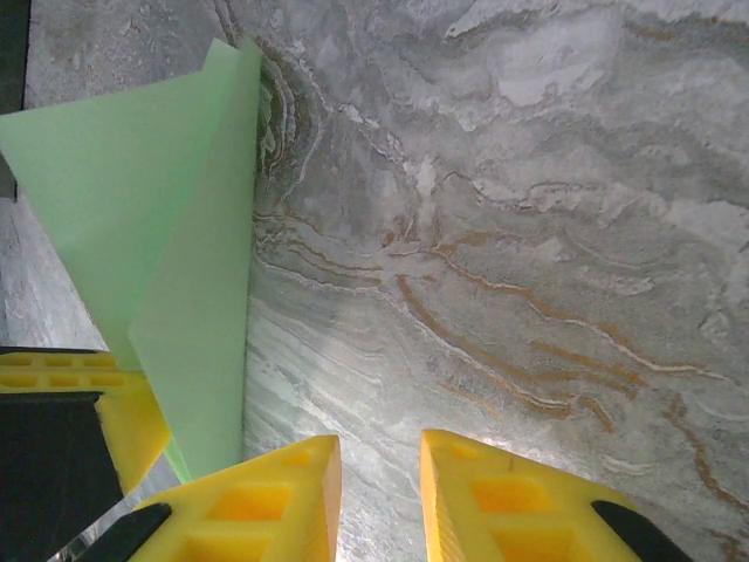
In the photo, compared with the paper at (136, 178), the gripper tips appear lower.
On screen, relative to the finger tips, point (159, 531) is lower.
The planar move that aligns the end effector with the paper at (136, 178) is 3.1 in to the left and 1.5 in up.
